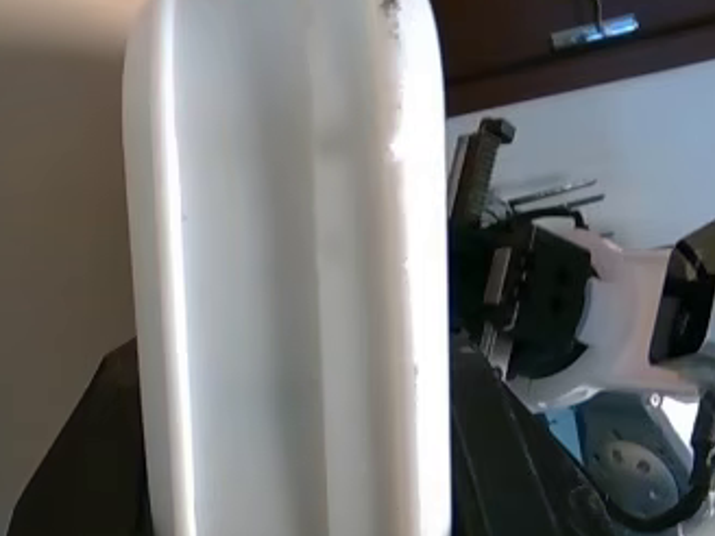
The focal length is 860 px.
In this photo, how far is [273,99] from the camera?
0.265ft

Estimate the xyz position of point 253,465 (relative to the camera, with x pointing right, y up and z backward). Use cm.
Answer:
(-1.0, -1.8, -7.9)

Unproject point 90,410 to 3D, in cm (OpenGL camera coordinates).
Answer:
(-3.2, -1.7, -9.8)

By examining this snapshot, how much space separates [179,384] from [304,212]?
2.0 cm

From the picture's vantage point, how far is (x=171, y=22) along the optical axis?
81 mm

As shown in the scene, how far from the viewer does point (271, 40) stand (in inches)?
3.22

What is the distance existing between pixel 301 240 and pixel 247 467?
0.02 metres

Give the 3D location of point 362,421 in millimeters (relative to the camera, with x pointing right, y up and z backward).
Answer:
(0, -14, -79)

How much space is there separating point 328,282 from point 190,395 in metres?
0.02

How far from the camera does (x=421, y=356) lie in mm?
82

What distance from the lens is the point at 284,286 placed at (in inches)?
3.14

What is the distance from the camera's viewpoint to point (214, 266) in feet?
0.26

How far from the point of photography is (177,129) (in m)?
0.08

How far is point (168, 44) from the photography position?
0.265ft

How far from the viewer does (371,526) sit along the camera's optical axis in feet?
0.26
